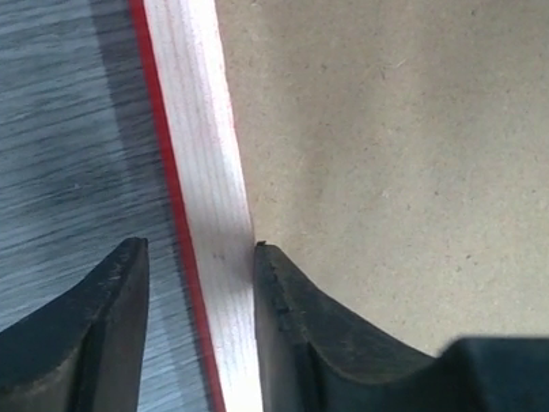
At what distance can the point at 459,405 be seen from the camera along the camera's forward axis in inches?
1.42

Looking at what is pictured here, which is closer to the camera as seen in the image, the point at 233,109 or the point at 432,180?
the point at 233,109

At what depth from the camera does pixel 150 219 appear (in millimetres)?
155

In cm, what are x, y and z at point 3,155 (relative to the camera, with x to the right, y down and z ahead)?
(-6.6, -1.2, 13.5)

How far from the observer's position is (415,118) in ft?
0.544

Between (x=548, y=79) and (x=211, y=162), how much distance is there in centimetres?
10.6

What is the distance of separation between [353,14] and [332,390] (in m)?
0.115

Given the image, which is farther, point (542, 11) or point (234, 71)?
point (542, 11)

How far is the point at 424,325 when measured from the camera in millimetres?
193

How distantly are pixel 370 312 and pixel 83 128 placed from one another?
10.1 cm

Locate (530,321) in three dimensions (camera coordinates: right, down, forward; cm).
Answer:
(8.6, 3.9, 21.2)

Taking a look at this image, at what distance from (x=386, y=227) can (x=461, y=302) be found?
0.139ft

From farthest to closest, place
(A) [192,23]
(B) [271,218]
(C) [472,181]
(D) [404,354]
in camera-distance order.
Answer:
(C) [472,181] → (B) [271,218] → (A) [192,23] → (D) [404,354]

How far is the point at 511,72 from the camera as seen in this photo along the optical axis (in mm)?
173

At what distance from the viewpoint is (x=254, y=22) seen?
13.8cm

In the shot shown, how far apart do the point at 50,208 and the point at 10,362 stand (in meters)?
0.079

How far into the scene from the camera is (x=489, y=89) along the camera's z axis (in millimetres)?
172

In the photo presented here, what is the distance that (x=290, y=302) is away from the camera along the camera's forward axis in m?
0.102

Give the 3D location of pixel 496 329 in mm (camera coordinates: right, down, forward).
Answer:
(73, 41, 207)

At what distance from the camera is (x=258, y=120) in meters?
0.147

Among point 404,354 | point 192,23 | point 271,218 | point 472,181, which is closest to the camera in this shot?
point 404,354

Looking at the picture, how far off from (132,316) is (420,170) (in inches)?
3.80

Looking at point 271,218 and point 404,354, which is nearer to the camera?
point 404,354
